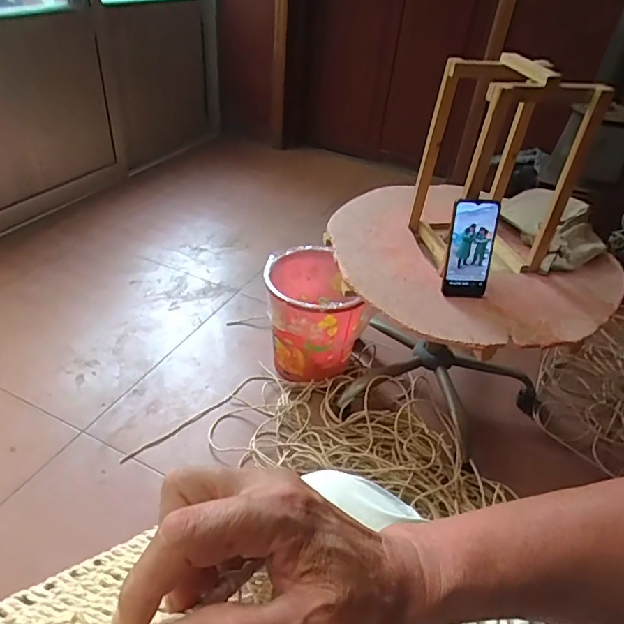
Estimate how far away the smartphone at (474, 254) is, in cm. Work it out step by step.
Opposite edges: (478, 199), (463, 297)
Real size across the line of sight ~ 16.9 cm
Size in the image = sqrt((478 - 463)**2 + (297 - 199)**2) = 99 px
Focal length ~ 500 px
Depth = focal length * real size / size in the image = 500 * 16.9 / 99 = 85.4 cm
